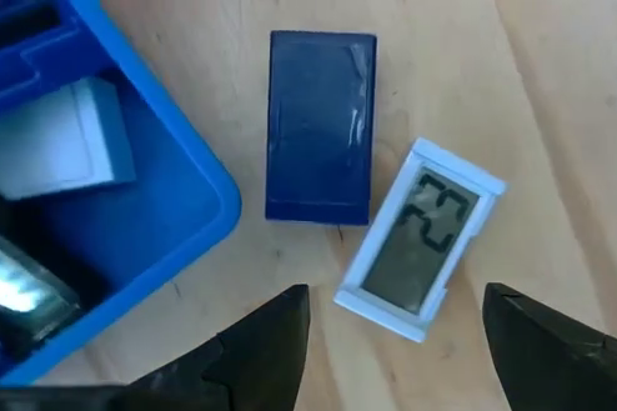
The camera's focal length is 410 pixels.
The length of the small white clock is what?
A. 4.9 in B. 2.4 in
Answer: B
What's the actual width across the small white clock?
A. 2.8 in B. 1.3 in
Answer: B
How far off is the blue basket near (139, 226) from whoever took this picture?
A. 5.7 in B. 2.8 in C. 4.0 in D. 1.9 in
Answer: A
